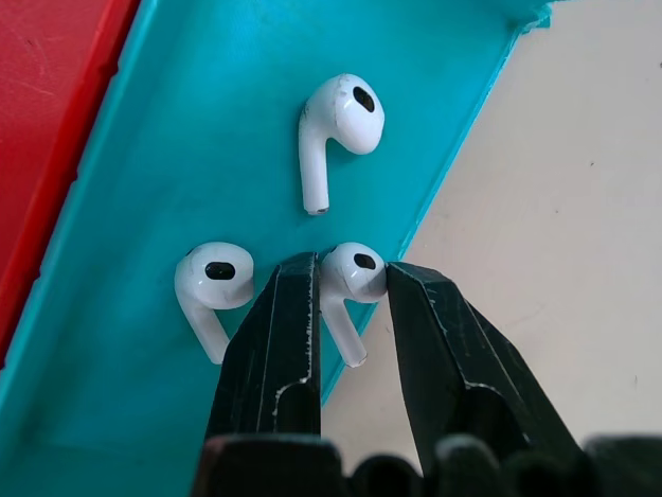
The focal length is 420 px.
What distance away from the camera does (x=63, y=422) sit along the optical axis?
9.5cm

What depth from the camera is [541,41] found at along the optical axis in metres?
0.111

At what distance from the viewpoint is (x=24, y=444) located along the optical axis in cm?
9.2

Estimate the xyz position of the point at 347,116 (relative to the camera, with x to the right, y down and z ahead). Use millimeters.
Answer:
(4, -28, 87)

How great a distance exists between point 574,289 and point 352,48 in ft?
0.339

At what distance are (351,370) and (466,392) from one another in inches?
2.35

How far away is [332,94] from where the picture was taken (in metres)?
0.086

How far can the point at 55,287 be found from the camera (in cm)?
6.8

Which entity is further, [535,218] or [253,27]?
[535,218]

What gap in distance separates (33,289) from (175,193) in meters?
0.036

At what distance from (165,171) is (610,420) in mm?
176

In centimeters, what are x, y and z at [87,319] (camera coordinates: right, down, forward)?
(-5.4, 1.6, 9.2)

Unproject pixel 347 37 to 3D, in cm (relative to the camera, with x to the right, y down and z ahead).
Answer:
(0.4, -4.7, 9.4)

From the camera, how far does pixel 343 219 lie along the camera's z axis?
0.345ft

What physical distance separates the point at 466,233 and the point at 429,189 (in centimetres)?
1.9

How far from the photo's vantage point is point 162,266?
94mm

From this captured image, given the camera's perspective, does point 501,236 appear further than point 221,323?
Yes

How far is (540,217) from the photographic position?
12.5cm

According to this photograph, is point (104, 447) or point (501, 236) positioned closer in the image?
point (104, 447)

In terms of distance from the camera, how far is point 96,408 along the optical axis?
9.7 centimetres

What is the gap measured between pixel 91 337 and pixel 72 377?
1.1 centimetres
